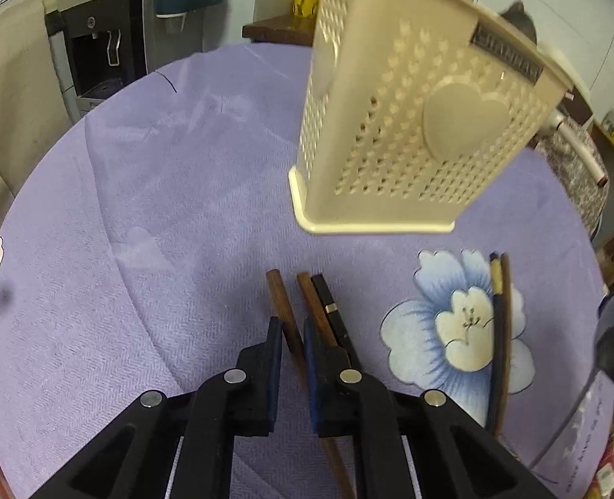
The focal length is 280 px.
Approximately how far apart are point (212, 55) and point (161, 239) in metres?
0.306

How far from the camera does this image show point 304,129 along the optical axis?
0.509 ft

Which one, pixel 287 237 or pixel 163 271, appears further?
pixel 287 237

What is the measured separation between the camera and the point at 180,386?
11.1 centimetres

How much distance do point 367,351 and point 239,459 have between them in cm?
8.8

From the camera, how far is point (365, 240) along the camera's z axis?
7.05 inches

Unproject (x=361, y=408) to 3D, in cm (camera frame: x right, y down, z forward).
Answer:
(1.5, 4.3, 6.5)

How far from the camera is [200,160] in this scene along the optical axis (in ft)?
0.622

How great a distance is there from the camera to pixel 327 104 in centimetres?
10.8

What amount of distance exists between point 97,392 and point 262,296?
10.8 centimetres

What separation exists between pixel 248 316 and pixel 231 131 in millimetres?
158

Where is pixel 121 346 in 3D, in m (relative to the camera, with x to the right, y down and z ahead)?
(-0.097, 0.051, 0.113)

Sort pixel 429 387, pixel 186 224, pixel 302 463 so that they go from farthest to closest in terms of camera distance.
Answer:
pixel 186 224 > pixel 429 387 > pixel 302 463

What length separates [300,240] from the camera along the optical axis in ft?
0.556

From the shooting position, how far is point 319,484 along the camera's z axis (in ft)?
0.318

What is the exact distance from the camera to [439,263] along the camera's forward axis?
0.594 feet

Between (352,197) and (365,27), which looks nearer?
(365,27)

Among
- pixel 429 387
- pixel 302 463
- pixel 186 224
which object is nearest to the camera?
pixel 302 463

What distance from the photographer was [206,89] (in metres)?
0.245

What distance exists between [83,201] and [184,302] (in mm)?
121

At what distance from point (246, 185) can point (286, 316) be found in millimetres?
98

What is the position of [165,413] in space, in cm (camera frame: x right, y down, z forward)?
(-4.0, 4.7, 6.0)

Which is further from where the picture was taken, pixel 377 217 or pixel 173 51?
pixel 173 51
